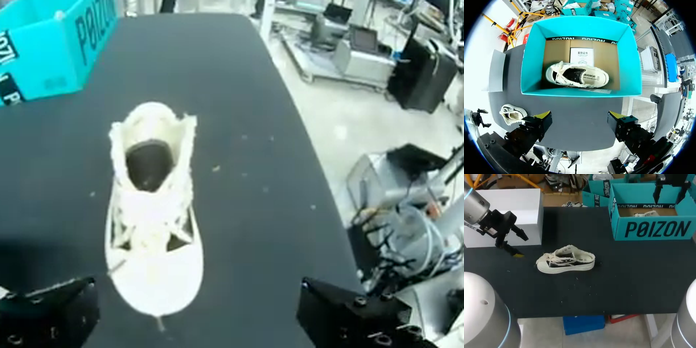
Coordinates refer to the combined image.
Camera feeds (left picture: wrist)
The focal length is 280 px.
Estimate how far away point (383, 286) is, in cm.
85.8
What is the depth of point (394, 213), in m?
0.832
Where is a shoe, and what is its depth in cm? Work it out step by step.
Location: (151, 207)
Edges: (107, 215), (194, 215)
Span in the image = 194 - 107 = 87 px
Actual span ≈ 8.1 cm
Depth = focal length × actual span / span in the image = 280 × 8.1 / 87 = 26.1 cm
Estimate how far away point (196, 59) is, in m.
0.541
